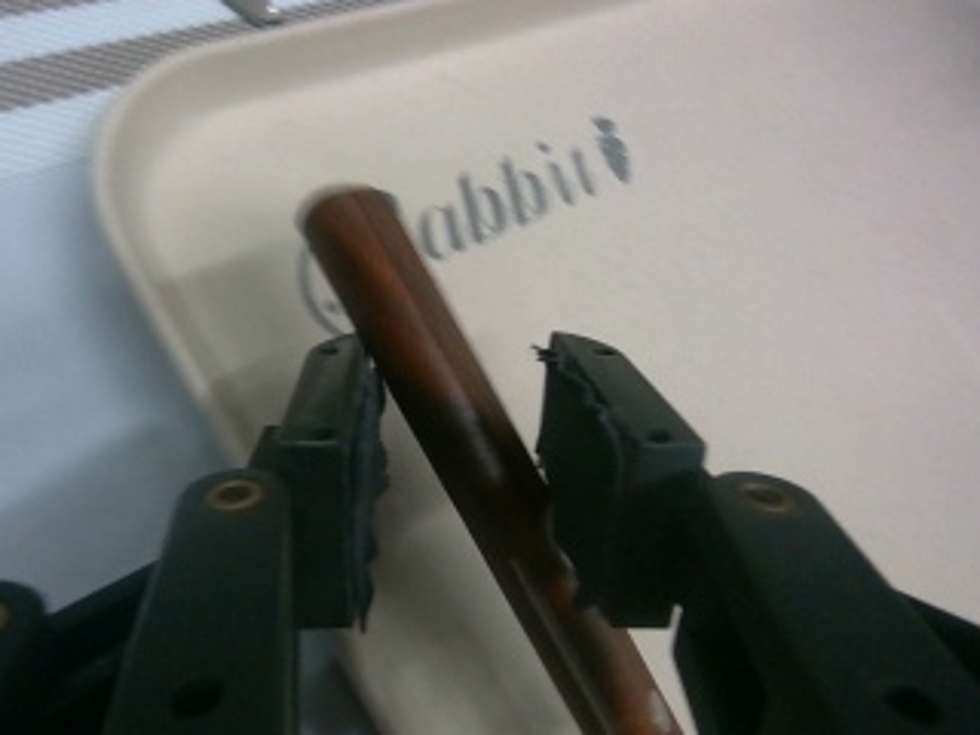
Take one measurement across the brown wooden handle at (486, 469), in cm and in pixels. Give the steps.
Physical span ≈ 1.2 cm
Endpoints: (449, 491), (524, 449)
Apparent span = √((524 - 449)² + (491 - 449)²) = 86 px
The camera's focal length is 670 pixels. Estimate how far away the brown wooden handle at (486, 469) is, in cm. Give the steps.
Depth = focal length · physical span / apparent span = 670 · 1.2 / 86 = 9.3 cm
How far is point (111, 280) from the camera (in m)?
0.123
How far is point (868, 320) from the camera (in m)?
0.182
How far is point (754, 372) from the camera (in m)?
0.161
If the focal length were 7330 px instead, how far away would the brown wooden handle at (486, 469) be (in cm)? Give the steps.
Depth = focal length · physical span / apparent span = 7330 · 1.2 / 86 = 102.3 cm
